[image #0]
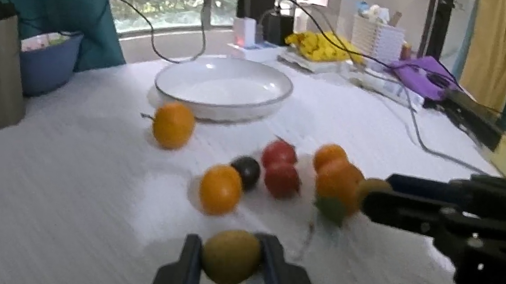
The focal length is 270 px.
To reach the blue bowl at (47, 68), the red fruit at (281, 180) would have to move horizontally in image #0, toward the left.
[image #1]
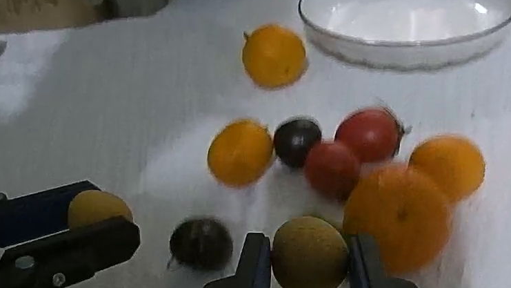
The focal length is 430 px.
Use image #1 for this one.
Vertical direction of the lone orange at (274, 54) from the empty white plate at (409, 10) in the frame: down
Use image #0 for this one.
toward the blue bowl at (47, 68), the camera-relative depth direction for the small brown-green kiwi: farther
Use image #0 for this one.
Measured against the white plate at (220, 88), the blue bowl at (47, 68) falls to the left in the image.
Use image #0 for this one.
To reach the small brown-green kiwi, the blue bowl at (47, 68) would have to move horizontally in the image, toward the right.
